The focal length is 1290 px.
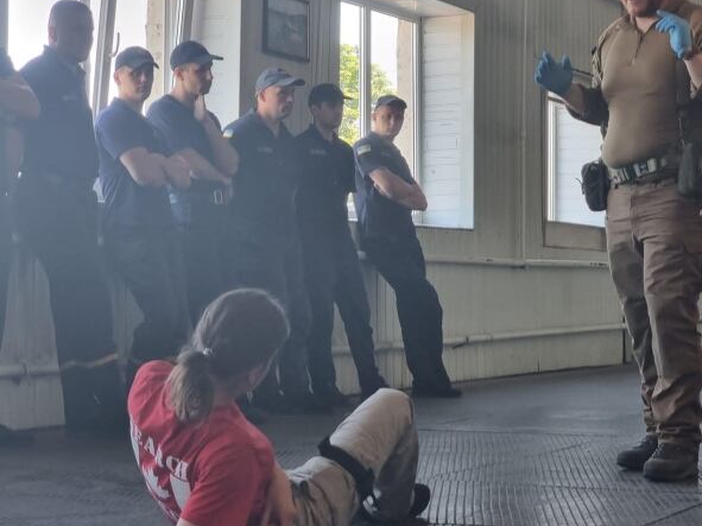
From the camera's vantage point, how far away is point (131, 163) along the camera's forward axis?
17.8 ft

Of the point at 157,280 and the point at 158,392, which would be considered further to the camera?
the point at 157,280

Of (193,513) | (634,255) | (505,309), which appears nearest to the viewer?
(193,513)

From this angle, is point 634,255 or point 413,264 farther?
point 413,264

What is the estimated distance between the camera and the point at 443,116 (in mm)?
9029

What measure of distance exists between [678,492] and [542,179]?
606 cm

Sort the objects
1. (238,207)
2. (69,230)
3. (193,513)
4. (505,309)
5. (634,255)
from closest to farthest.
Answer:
(193,513) < (634,255) < (69,230) < (238,207) < (505,309)

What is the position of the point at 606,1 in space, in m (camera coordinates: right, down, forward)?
(2.18, -2.23, 10.91)

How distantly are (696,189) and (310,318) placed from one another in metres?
2.91

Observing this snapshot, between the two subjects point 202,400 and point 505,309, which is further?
point 505,309

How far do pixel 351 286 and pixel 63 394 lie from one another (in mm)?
1885

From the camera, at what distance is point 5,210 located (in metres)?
5.00

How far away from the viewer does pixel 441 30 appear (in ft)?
29.6

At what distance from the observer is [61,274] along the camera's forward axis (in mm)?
5374

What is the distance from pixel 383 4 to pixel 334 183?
2.27 metres

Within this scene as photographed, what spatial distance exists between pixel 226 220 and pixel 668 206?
8.36ft

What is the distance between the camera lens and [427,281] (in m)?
7.45

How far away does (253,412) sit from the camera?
19.3 feet

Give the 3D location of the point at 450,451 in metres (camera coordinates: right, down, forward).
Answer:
(0.39, 0.73, 4.98)

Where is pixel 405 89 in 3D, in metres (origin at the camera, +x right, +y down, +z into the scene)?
(0.38, -1.21, 8.93)

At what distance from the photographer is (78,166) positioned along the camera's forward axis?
17.4 ft

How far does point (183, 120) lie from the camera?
588 cm

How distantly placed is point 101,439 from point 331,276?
189 cm
